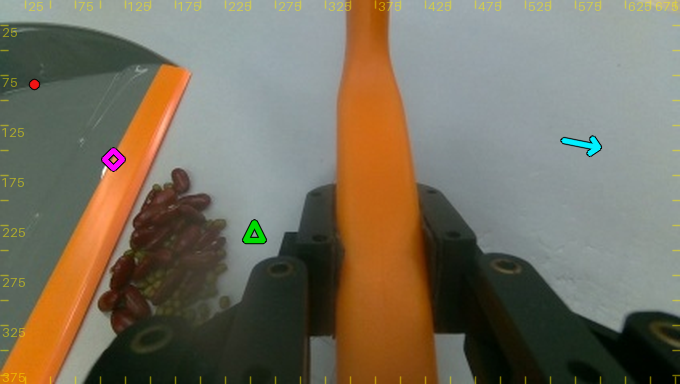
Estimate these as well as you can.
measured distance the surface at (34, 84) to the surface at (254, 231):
172 mm
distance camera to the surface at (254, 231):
162 mm
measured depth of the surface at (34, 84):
208 mm
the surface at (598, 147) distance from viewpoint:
188 mm
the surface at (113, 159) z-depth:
180 mm
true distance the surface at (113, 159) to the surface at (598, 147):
259 mm
